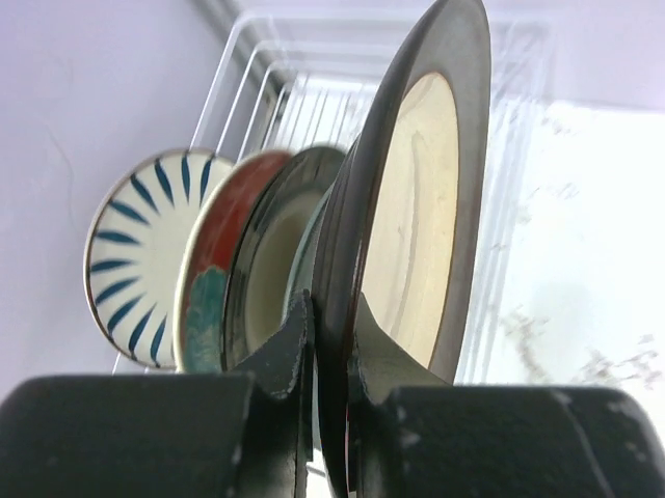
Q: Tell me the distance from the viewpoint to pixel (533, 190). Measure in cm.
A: 41.6
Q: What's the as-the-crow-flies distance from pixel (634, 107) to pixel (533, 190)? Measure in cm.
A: 13.0
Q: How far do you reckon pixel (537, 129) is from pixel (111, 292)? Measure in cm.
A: 43.5
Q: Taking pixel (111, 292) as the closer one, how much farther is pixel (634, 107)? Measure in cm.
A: 9.8
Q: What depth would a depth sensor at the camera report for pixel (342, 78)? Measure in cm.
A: 50.6
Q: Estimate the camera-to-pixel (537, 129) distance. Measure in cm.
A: 43.0
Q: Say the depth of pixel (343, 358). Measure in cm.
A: 9.9
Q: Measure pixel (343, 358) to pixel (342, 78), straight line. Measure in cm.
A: 47.3
